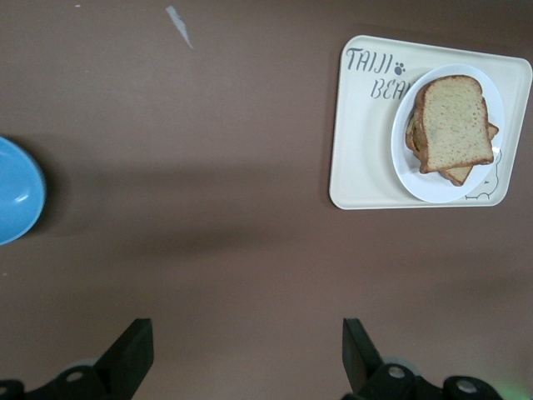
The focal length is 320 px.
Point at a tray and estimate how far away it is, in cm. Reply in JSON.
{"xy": [380, 68], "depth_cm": 49.6}
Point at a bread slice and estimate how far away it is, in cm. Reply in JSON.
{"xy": [450, 121], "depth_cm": 48.5}
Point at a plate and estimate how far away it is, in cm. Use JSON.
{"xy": [431, 187], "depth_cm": 57.4}
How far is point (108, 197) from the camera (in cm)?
43.5
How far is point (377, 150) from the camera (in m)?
0.528
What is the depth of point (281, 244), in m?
0.523
